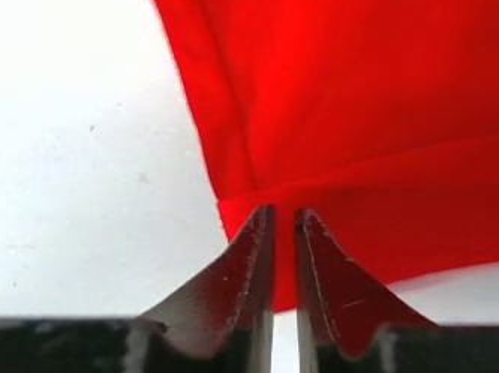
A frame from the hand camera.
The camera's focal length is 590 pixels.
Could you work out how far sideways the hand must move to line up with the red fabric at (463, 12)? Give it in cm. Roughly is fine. Right 5 centimeters.
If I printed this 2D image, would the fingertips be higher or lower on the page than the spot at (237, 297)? Higher.
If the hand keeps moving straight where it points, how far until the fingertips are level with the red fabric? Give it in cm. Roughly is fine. 5 centimeters.
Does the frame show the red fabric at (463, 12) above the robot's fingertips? Yes.
